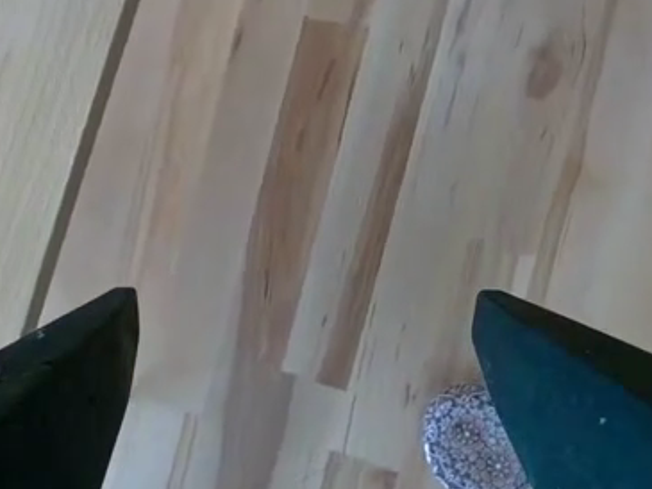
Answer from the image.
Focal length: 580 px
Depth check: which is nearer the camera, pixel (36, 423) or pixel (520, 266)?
pixel (36, 423)
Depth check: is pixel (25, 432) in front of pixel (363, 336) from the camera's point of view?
yes
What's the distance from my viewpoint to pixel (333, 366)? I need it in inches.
15.0 in
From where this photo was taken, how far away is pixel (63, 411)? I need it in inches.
2.8 in
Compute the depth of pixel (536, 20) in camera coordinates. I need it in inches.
14.3 in
